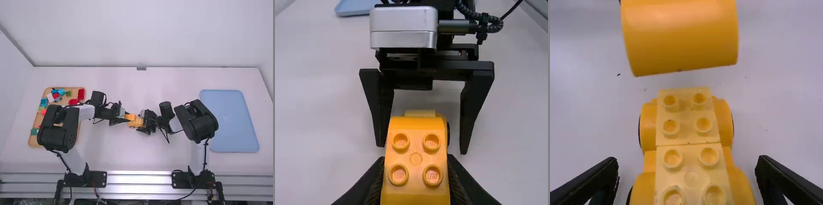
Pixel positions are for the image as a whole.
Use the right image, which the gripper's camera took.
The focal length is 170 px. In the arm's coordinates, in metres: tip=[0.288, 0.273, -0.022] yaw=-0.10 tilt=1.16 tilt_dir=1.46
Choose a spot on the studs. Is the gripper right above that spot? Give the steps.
Studs: pixel (670, 126)
Going straight down, the gripper lands at: (688, 165)
Offset right in the image ≈ -0.009 m
Offset up in the image ≈ 0.012 m
Image right, in the arm's axes = (cos(yaw), sin(yaw)) = (cos(-0.10), sin(-0.10)) = (0.995, -0.100)
Image up, in the arm's axes = (-sin(yaw), cos(yaw)) = (0.100, 0.995)
Move = offset right × image right + offset up × image up = -0.009 × (0.995, -0.100) + 0.012 × (0.100, 0.995) = (-0.008, 0.013) m
Goal = tip + move = (0.288, 0.273) + (-0.008, 0.013) = (0.280, 0.286) m
Distance to move = √((-0.008)² + 0.013²) = 0.015 m
Lined up (within 0.02 m)? 0.015 < 0.02, so yes
